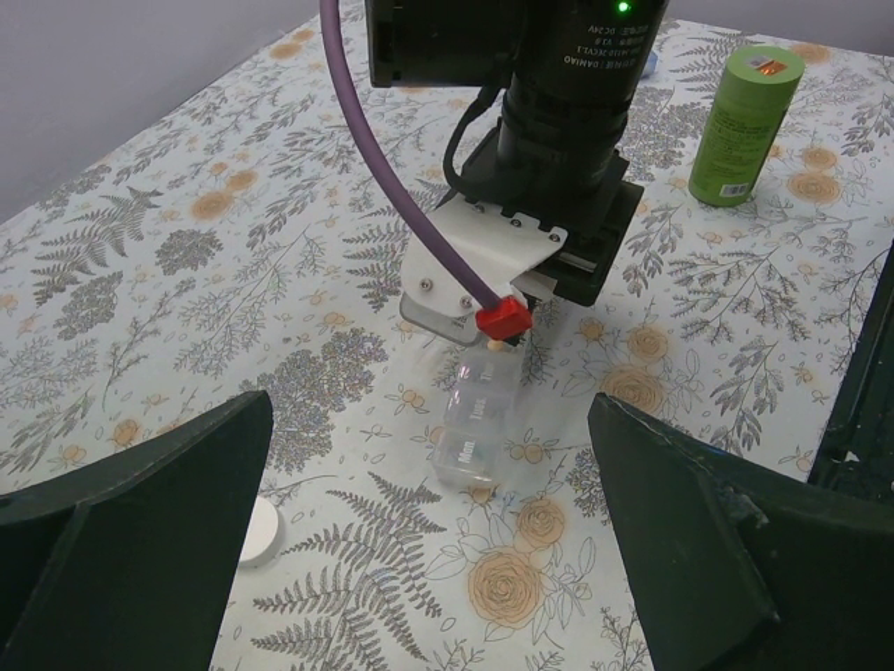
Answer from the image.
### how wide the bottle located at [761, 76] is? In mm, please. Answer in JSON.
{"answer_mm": 49}

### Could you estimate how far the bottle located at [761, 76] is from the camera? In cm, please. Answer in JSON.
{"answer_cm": 36.5}

